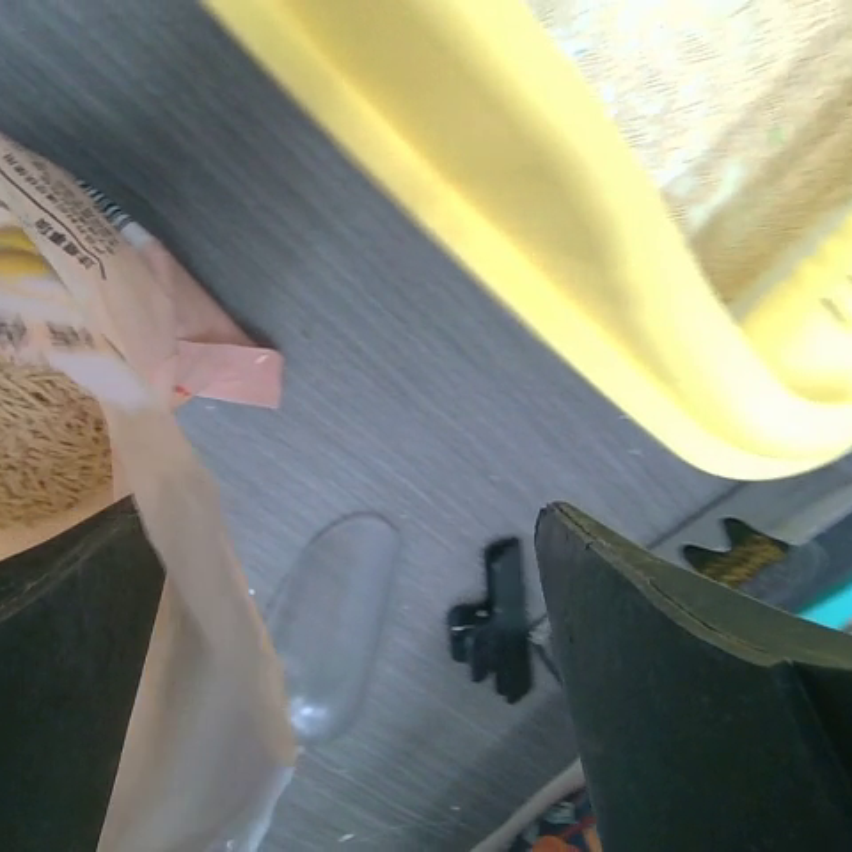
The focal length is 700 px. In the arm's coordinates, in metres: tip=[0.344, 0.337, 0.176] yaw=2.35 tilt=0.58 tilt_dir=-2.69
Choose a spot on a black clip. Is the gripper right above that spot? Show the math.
Black clip: pixel (490, 629)
Where the gripper would land: (280, 348)
Error right in the picture ≈ 0.105 m
Error up in the picture ≈ -0.151 m
Picture right, in the arm's axes = (cos(yaw), sin(yaw)) = (cos(2.35), sin(2.35)) = (-0.703, 0.711)
Picture up, in the arm's axes = (-sin(yaw), cos(yaw)) = (-0.711, -0.703)
Move = error right × picture right + error up × picture up = 0.105 × (-0.703, 0.711) + (-0.151) × (-0.711, -0.703) = (0.034, 0.181) m
Goal = tip + move = (0.344, 0.337) + (0.034, 0.181) = (0.378, 0.518) m
Distance to move = √(0.034² + 0.181²) = 0.184 m
Lined up (within 0.02 m)? 0.184 ≥ 0.02, so no
